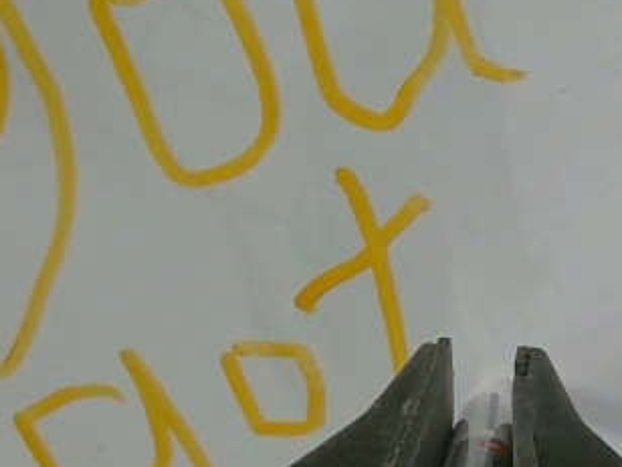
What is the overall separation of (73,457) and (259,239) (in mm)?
67

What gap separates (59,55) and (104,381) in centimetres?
6.8

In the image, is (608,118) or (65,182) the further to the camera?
(65,182)

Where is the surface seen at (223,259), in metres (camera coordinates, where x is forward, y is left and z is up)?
(0.190, 0.017, -0.006)

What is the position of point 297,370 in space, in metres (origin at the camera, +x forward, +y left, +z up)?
(0.195, 0.002, -0.030)

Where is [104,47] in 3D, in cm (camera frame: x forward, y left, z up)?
(18.1, 3.8, 3.5)

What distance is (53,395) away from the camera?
0.20m

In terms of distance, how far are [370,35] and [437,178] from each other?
31 millimetres

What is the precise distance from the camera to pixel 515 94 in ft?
0.56

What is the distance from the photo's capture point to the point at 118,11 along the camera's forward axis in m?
0.18

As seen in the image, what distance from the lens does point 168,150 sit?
18.5cm

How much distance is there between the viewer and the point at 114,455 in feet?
0.68

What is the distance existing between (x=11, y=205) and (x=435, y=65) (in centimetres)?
8.9

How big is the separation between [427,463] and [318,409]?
0.310 feet

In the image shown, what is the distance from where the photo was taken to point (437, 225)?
0.594ft

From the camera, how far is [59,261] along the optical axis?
195mm

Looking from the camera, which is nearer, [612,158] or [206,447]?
[612,158]

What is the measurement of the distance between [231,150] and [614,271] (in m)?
0.08

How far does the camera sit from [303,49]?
0.18 m

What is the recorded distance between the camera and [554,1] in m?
0.17
